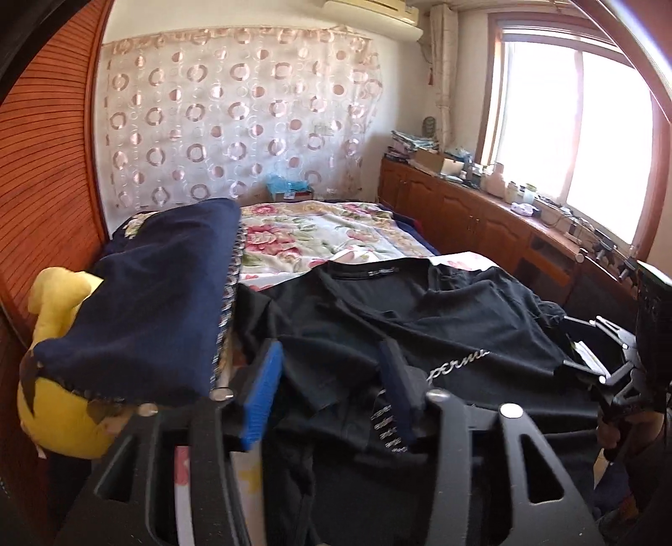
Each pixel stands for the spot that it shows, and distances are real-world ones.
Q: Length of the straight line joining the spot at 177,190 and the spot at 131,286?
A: 73.8 inches
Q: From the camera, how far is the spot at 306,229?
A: 45.5 inches
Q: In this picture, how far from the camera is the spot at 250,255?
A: 36.3 inches
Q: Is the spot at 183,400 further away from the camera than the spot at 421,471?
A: no
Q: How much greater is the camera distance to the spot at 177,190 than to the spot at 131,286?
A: 56.6 inches
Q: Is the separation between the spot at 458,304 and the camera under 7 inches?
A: no
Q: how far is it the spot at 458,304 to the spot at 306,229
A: 35.2 inches
